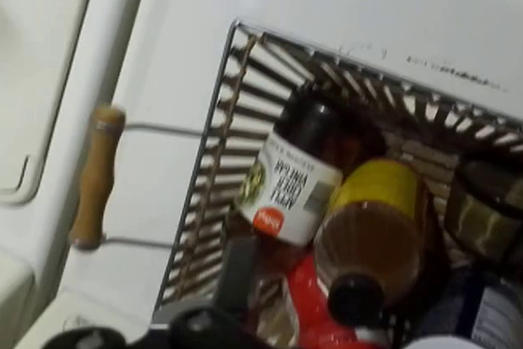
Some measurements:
Looking at this photo, what's the depth of the bottle seen at (372, 232)? A rough figure will do.
15 inches
